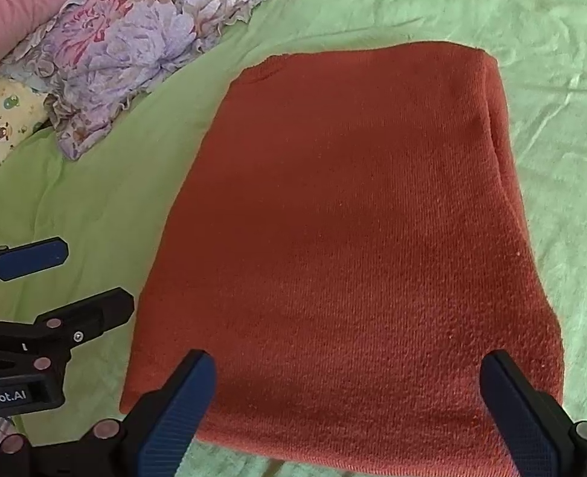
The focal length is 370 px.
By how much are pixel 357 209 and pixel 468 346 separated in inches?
3.51

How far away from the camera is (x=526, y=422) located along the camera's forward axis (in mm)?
68

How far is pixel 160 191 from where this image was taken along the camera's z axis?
0.32m

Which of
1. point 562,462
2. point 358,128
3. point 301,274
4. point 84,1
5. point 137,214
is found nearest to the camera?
point 562,462

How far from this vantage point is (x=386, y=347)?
15.4 cm

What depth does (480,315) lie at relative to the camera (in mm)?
138

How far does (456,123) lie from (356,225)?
0.273 feet

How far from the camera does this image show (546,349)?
118 millimetres

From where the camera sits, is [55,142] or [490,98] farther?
[55,142]

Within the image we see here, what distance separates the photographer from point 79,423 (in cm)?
23.0

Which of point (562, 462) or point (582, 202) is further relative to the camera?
point (582, 202)

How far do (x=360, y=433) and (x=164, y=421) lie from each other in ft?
0.31

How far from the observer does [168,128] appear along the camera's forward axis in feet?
1.25

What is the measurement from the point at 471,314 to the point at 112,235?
30.6cm

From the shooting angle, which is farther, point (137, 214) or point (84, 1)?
point (84, 1)

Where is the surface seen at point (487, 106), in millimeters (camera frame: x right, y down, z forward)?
(112, -80, 190)

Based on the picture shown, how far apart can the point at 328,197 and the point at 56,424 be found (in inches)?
11.26

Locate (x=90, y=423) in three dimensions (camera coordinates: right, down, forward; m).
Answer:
(-0.159, 0.135, 0.227)

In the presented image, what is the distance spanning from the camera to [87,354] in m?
0.26

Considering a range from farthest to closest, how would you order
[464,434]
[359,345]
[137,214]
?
[137,214]
[359,345]
[464,434]

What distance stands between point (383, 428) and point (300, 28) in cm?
41.5

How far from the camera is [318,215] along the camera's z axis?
199 mm

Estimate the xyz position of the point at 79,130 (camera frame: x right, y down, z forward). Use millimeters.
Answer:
(-311, -154, 456)
